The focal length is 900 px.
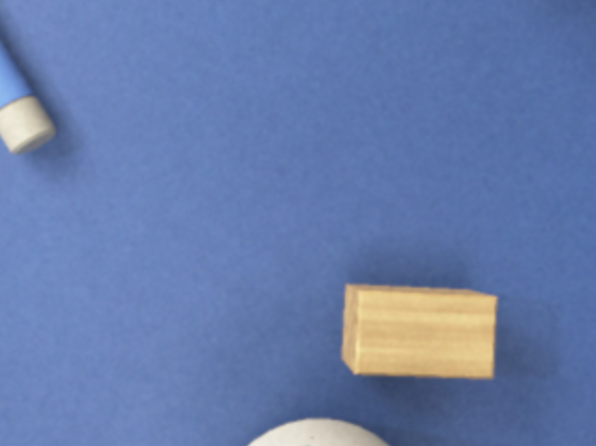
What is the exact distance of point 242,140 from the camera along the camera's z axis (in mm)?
284

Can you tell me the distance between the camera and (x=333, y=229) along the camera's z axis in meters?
0.29

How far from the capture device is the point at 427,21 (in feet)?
0.95

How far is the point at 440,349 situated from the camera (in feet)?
0.83

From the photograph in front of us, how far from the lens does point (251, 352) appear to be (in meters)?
0.28

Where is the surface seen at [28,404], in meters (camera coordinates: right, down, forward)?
(-0.082, 0.056, 0.279)

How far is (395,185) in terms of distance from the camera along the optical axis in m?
0.29

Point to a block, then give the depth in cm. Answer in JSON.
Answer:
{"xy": [419, 332], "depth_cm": 25.2}

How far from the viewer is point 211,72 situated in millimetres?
284

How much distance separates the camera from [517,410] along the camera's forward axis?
0.947ft

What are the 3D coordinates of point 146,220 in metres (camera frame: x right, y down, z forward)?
(-0.047, -0.001, 0.282)
